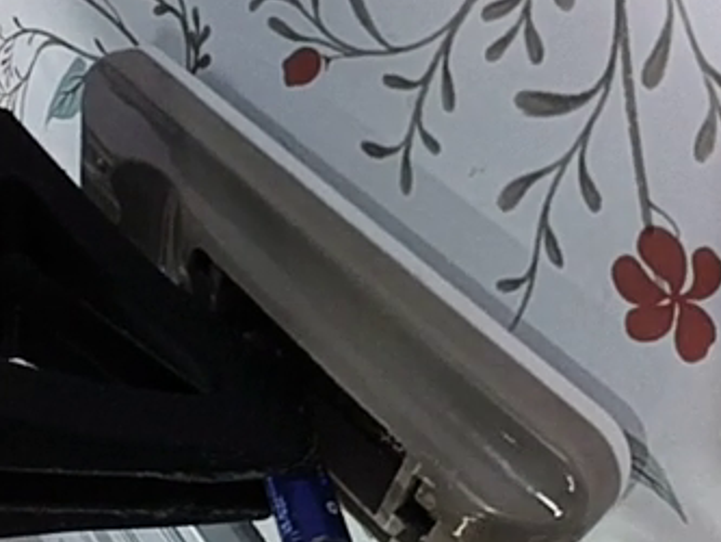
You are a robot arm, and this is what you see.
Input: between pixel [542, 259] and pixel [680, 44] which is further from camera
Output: Pixel [542, 259]
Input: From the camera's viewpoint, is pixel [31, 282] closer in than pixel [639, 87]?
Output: No
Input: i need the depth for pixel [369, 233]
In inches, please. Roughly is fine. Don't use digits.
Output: Four inches
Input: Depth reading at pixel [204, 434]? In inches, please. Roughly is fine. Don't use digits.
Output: Four inches
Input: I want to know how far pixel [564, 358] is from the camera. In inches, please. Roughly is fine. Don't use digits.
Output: Four inches
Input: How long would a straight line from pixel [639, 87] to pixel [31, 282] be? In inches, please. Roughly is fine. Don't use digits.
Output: Four inches
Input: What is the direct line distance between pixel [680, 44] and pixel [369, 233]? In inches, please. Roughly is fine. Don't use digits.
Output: Two inches
